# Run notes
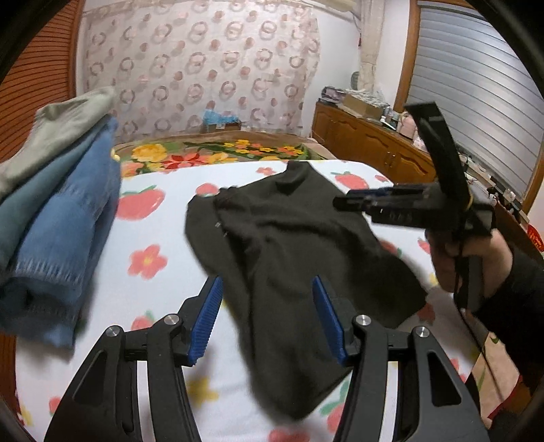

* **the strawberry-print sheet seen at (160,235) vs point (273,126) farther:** point (273,126)
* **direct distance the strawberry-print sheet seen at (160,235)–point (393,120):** 1.96 m
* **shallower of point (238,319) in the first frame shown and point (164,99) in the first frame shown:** point (238,319) in the first frame shown
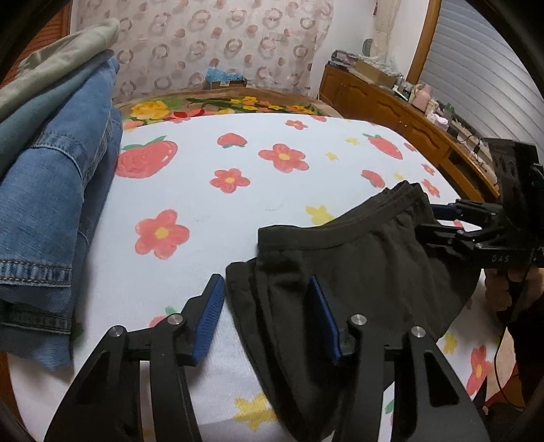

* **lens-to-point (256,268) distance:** 0.12 m
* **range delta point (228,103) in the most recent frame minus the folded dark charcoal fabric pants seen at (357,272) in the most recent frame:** 0.81 m
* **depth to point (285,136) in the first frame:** 1.45 m
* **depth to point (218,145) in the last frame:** 0.22 m
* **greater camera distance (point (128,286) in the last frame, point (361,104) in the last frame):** point (361,104) in the last frame
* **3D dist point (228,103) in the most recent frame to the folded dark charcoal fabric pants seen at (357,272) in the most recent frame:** 1.11 m
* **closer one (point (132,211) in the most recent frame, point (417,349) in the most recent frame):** point (417,349) in the most recent frame
